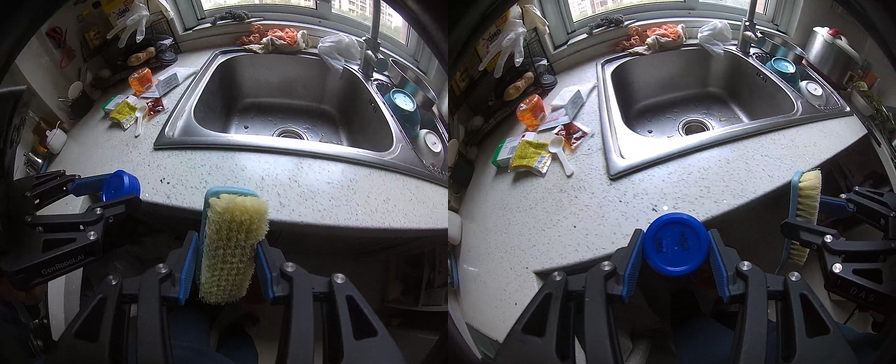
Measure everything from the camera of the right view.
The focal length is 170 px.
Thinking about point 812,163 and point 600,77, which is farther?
point 600,77

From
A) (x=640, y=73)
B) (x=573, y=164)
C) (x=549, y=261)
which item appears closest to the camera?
(x=549, y=261)

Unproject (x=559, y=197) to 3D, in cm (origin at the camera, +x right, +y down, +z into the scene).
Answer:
(-15.6, 1.1, 19.0)

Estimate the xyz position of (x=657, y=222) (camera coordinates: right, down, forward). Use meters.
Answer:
(-0.011, 0.021, 0.105)

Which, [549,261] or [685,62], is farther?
[685,62]

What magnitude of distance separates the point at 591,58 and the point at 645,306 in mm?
1023

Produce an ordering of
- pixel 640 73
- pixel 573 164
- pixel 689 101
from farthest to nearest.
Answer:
pixel 689 101 > pixel 640 73 > pixel 573 164

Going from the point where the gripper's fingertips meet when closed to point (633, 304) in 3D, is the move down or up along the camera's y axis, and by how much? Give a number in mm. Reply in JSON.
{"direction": "down", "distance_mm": 504}

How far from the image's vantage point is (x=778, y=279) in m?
0.064

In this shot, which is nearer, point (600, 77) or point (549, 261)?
point (549, 261)

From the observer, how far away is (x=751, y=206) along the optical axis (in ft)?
0.657

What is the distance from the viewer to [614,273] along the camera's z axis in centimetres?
7.2

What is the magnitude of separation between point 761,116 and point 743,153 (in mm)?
322

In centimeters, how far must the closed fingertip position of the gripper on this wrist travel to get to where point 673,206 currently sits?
5.9

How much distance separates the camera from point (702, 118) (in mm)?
508

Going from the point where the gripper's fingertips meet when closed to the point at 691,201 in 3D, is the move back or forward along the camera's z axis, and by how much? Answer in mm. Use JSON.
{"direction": "forward", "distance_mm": 59}

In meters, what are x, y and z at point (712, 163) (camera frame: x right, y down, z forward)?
(0.047, -0.032, 0.209)

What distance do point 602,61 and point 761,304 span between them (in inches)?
21.69

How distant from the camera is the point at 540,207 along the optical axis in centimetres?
18.4

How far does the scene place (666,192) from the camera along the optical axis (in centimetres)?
19.4

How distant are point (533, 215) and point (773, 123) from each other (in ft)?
1.331

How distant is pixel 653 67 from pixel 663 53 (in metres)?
0.057

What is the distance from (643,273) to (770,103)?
86.8 cm

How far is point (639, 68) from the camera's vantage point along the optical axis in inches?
15.56

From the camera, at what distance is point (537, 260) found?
15.5 centimetres

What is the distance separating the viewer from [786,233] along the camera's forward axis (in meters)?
0.115

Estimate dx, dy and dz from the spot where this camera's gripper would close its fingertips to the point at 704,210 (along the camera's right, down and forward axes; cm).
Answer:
(3.3, -1.1, 5.5)
